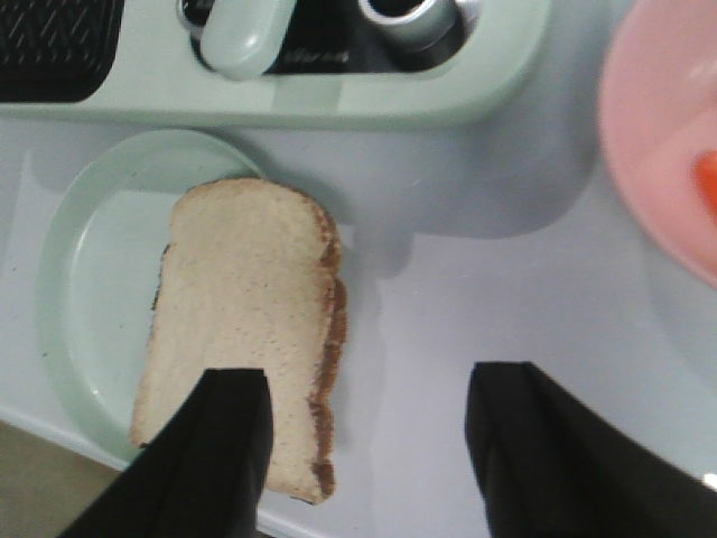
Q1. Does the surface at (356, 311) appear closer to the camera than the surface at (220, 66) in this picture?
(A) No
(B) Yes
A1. A

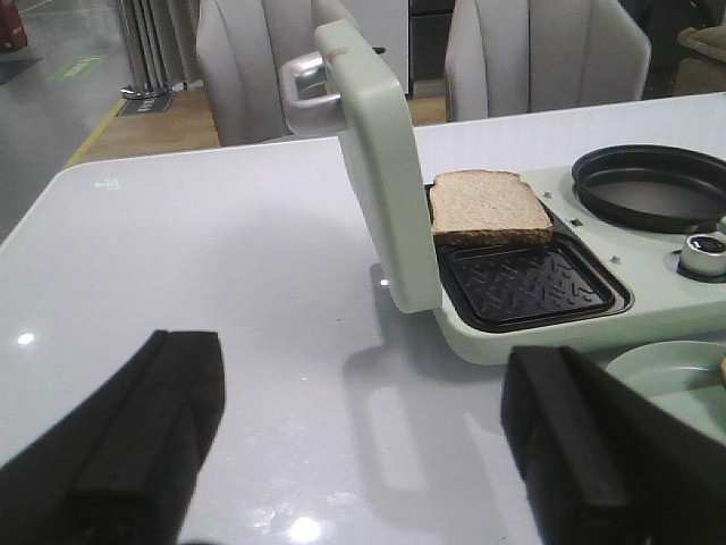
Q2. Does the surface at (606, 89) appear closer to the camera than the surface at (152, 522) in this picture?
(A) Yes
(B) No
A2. B

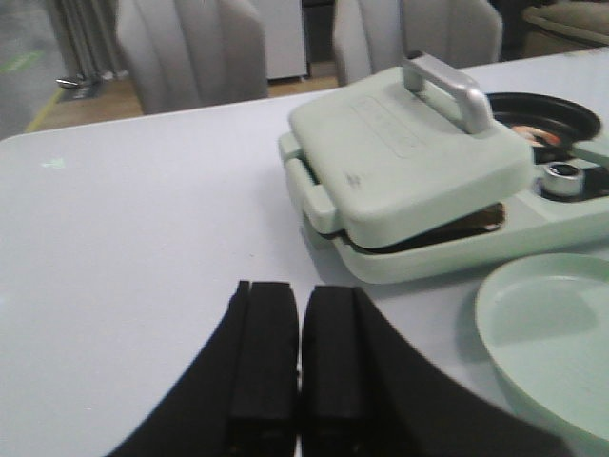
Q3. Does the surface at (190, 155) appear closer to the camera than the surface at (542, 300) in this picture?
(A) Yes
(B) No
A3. B

